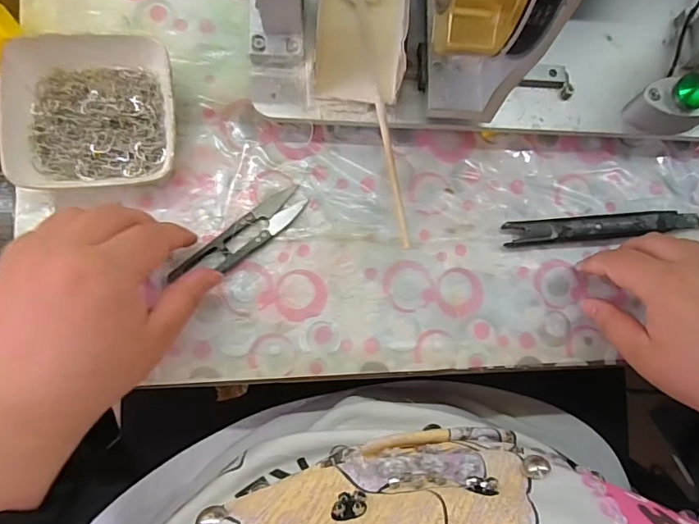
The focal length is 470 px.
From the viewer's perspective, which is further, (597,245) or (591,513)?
(597,245)

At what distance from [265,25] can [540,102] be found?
0.608 ft

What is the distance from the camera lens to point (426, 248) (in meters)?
0.324

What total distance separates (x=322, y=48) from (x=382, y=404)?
0.237 meters

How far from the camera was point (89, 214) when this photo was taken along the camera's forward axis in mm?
265

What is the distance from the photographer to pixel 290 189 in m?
0.330

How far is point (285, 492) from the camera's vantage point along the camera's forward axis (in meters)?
0.207

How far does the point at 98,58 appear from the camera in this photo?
33.1cm

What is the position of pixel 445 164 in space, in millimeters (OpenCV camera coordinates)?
(69, -68, 338)

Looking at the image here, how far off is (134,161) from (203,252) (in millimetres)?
70

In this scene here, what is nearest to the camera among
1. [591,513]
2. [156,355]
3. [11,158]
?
[591,513]

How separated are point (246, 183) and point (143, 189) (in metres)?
0.064

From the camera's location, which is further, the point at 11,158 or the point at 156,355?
the point at 11,158

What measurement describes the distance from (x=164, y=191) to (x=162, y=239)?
68 millimetres

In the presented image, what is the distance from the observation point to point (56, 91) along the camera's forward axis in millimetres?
328

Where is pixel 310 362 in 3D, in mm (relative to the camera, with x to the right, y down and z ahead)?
(-24, 65, 303)

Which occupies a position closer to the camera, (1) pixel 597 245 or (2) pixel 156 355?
(2) pixel 156 355

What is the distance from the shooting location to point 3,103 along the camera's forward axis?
312 millimetres

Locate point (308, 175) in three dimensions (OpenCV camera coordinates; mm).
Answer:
(-26, -57, 332)

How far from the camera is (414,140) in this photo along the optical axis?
1.116 feet

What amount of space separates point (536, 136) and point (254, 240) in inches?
8.46

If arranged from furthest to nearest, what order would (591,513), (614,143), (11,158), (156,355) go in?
(614,143) > (11,158) > (156,355) > (591,513)

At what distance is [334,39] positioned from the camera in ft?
1.050
